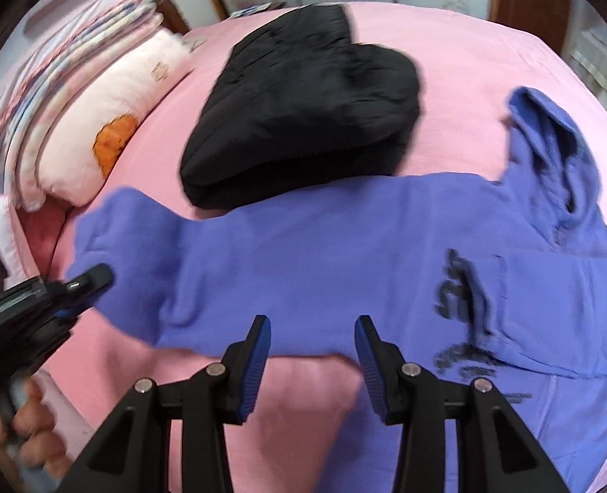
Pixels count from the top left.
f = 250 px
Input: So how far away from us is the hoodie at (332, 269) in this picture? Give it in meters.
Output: roughly 0.244 meters
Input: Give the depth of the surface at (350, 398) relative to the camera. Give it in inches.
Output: roughly 8.3 inches
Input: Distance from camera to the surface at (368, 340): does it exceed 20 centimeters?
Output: no
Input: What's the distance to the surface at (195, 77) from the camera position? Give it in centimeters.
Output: roughly 63.3 centimeters
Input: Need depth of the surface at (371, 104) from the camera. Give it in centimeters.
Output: roughly 19.2 centimeters
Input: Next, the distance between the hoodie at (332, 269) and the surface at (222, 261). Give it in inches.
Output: roughly 4.8 inches
